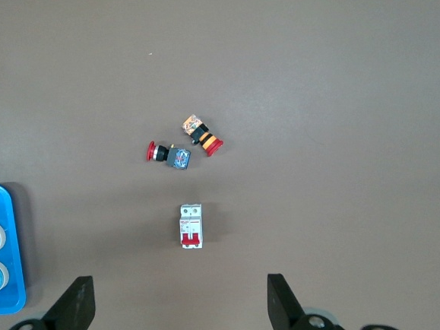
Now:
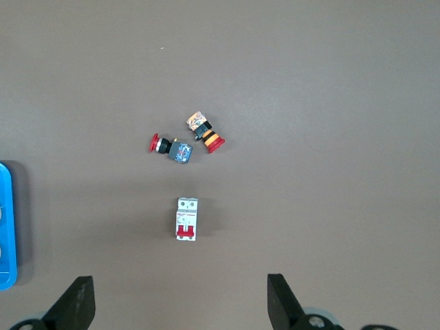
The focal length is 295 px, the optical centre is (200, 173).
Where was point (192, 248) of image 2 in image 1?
[199, 255]
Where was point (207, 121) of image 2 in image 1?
[203, 123]
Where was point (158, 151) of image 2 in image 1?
[156, 159]
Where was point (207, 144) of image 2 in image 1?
[205, 147]
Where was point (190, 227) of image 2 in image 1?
[195, 235]
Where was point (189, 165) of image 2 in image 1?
[189, 170]
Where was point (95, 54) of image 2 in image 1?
[83, 67]
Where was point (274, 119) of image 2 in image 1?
[272, 115]
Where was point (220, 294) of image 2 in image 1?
[234, 300]
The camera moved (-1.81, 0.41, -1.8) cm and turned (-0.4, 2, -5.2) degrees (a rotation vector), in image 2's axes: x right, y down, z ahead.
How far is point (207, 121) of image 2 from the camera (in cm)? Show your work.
In image 1: (203, 123)
Lens distortion: small
With the camera's turn undone = (203, 123) rotated by (0.4, -2, 5.2) degrees = (197, 121)
Disparity in x = 197 - 207 = -10 px
Pixels from centre = 197 - 200 = -3 px
Depth = (focal length * move right - pixels from centre * move ahead) / disparity = (295 * (-1.81) - (-3) * (-1.8)) / (-10) = (-533.95 - 5.4) / (-10) = -539.35 / (-10) = 53.9 cm
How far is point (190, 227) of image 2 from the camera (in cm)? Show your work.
In image 1: (195, 235)
Lens distortion: small
With the camera's turn undone = (195, 235) rotated by (0.4, -2, 5.2) degrees = (179, 232)
Disparity in x = 179 - 190 = -11 px
Pixels from centre = 179 - 200 = -21 px
Depth = (focal length * move right - pixels from centre * move ahead) / disparity = (295 * (-1.81) - (-21) * (-1.8)) / (-11) = (-533.95 - 37.8) / (-11) = -571.75 / (-11) = 52.0 cm
